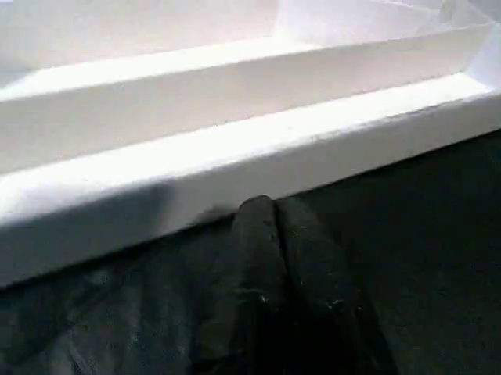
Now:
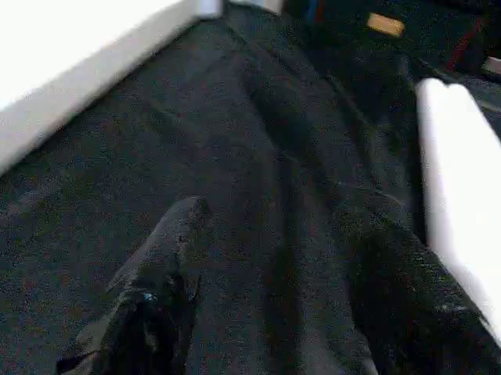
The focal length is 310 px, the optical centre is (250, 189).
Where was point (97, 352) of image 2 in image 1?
on the gripper
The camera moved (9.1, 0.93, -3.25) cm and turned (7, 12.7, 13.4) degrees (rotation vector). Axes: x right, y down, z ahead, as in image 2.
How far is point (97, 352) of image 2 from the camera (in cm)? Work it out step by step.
Match in image 1: it moves with the camera, so can't triangulate
Depth ≈ 4.7 cm
